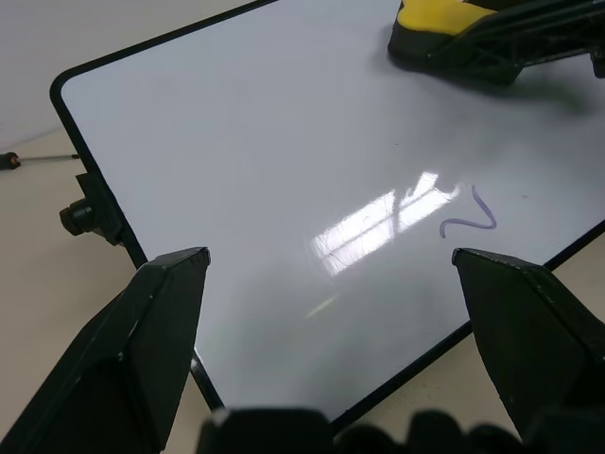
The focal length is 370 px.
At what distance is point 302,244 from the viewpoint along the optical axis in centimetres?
15.9

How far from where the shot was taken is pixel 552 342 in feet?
0.219

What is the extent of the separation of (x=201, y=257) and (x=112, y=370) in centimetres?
4.5

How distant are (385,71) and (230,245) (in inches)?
4.88

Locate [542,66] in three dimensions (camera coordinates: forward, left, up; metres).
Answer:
(0.209, -0.138, 0.094)

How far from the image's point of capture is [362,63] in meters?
0.196

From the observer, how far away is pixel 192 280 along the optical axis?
0.092 m

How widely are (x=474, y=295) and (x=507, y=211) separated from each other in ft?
0.324

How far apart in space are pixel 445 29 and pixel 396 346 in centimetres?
14.5

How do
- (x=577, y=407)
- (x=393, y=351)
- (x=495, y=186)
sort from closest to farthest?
(x=577, y=407), (x=393, y=351), (x=495, y=186)

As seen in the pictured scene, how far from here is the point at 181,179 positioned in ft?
0.532

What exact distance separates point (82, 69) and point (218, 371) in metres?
0.154

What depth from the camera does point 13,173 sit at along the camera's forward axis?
1.261ft

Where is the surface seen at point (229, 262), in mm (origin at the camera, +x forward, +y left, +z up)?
(153, 30, -13)

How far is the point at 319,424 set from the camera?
5.1cm

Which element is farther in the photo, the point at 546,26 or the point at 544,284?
the point at 546,26

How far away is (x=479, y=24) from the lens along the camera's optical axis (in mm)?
163

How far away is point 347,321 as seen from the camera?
151mm

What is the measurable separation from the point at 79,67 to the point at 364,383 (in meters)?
0.193

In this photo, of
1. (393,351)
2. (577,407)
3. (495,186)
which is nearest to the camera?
(577,407)

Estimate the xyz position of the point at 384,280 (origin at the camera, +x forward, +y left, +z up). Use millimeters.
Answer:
(158, -35, -21)

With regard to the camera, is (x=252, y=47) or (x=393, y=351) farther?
(x=252, y=47)
